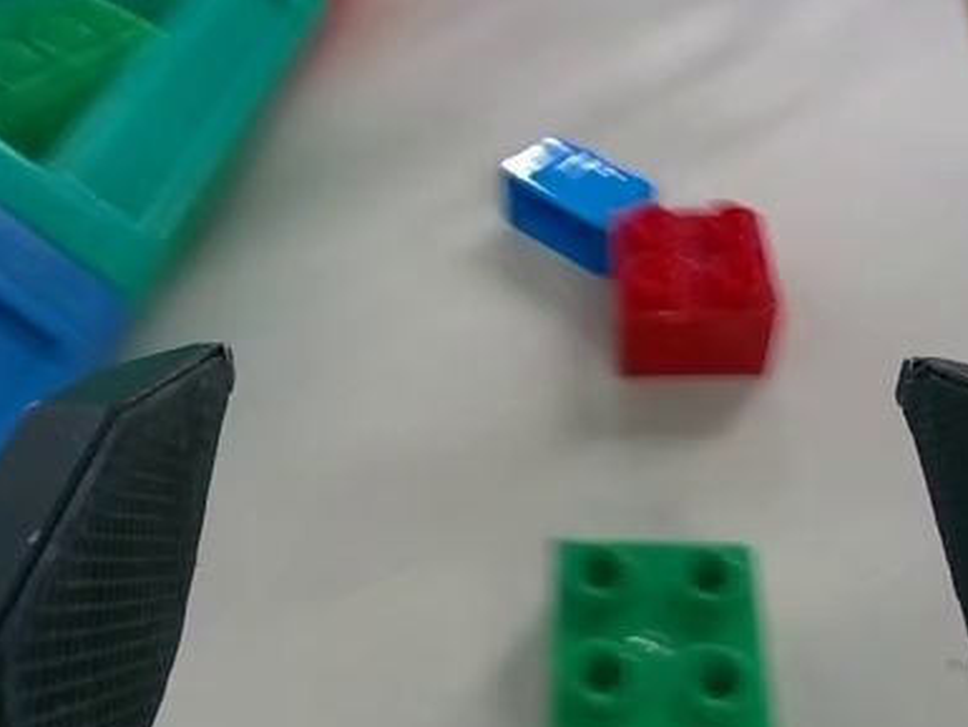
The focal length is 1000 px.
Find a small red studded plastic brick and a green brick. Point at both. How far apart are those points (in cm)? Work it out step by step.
Small red studded plastic brick: at (695, 293), depth ~ 20.0 cm
Green brick: at (662, 703), depth ~ 14.1 cm
Gap in the image plane ~ 6.2 cm
Depth gap = 20.0 - 14.1 = 5.9 cm
Total distance = sqrt(gap in the image plane**2 + depth gap**2) = sqrt(6.2**2 + 5.9**2) = 8.6 cm
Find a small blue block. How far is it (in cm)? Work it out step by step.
Position in the image: (561, 187)
Edges: (542, 243), (593, 154)
Apparent size = sqrt((593 - 542)**2 + (243 - 154)**2) = 103 px
True size ~ 2.5 cm
Distance from the camera = focal length * true size / apparent size = 1000 * 2.5 / 103 = 24.3 cm
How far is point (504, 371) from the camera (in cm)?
21.6
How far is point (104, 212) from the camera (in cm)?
19.4
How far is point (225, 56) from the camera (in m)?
0.244
